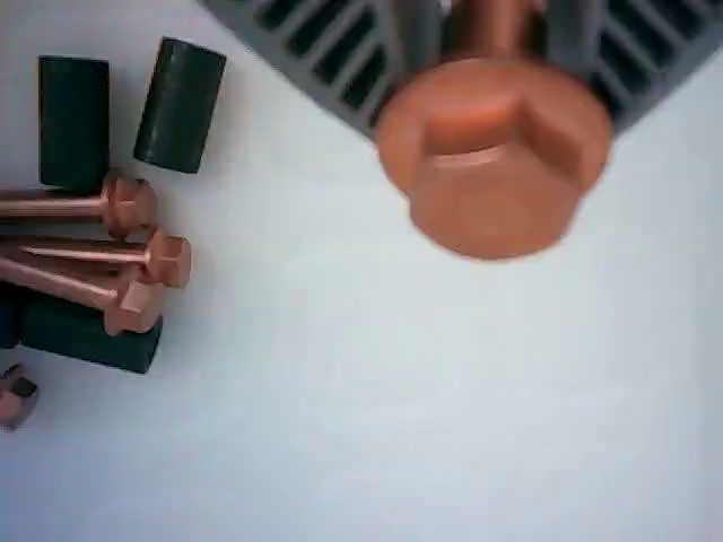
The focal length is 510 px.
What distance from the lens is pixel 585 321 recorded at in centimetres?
31.0

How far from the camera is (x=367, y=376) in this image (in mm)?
315

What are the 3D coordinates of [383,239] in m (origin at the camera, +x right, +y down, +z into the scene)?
(0.021, -0.015, 0.317)

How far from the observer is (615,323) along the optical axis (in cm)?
30.9

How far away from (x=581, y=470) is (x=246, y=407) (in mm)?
201

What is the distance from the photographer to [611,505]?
29.6 centimetres

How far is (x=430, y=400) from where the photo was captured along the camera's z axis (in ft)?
1.021

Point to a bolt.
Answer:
(495,157)

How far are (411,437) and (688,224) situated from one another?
21.2 cm

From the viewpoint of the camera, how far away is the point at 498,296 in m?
0.315

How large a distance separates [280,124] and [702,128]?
26.2 centimetres

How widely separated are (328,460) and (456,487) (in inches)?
3.05

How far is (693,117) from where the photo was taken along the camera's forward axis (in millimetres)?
320

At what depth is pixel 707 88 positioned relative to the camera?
0.321 metres

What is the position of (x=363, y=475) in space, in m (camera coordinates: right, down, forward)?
(0.008, 0.126, 0.307)
